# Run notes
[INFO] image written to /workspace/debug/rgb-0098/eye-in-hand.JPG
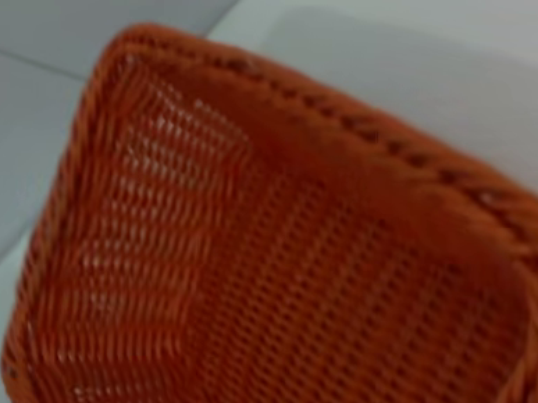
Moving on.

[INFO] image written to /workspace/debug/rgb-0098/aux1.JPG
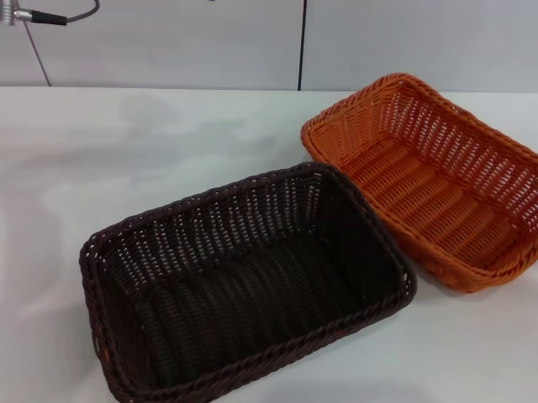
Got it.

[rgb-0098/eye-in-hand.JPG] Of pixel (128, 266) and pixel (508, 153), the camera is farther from pixel (128, 266).
